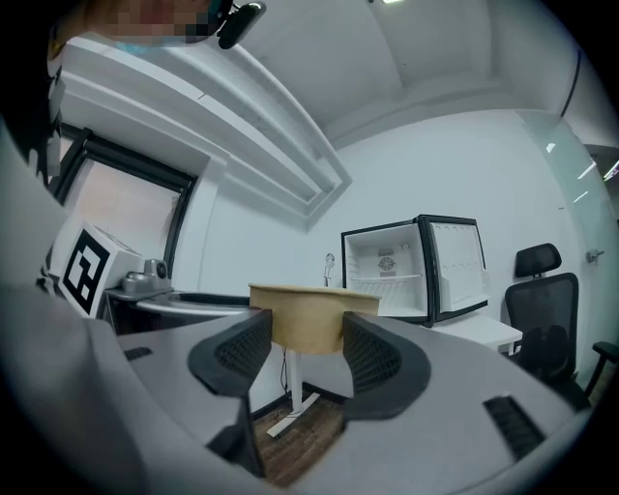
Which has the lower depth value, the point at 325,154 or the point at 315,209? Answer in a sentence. The point at 325,154 is the nearer one.
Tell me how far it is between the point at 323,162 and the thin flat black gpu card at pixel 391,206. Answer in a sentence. No thin flat black gpu card in view, so I can't say.
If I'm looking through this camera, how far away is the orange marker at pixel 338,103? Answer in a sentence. The camera can't see the orange marker from here.
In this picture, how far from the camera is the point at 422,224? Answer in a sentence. The depth is 554 mm.
